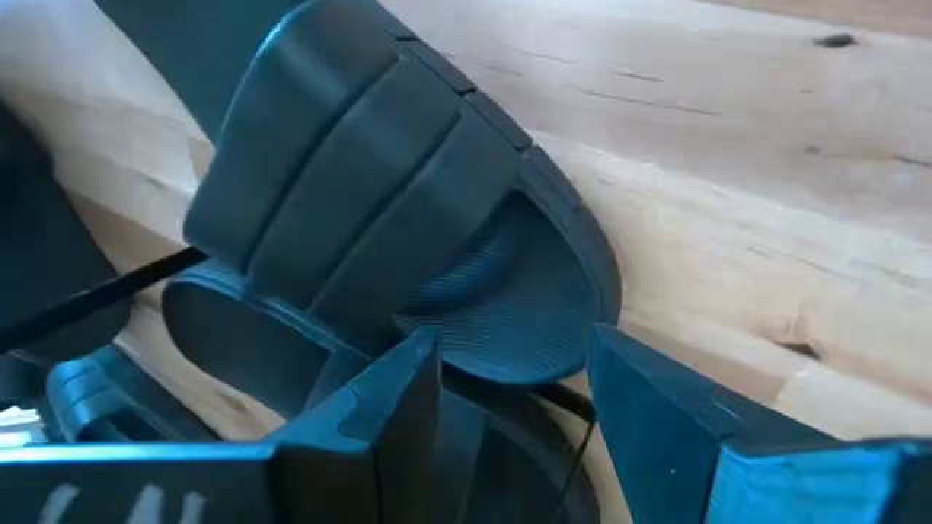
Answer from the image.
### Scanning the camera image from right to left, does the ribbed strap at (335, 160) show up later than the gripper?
yes

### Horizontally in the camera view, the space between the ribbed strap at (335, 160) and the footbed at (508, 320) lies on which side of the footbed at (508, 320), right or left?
left

